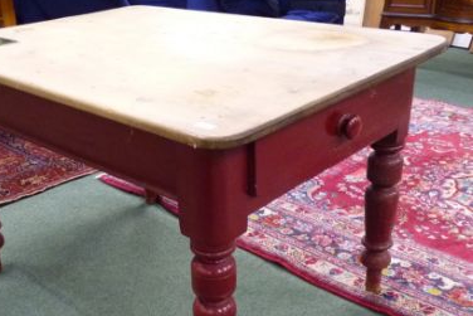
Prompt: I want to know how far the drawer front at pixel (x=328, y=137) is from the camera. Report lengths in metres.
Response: The depth is 2.70 m.

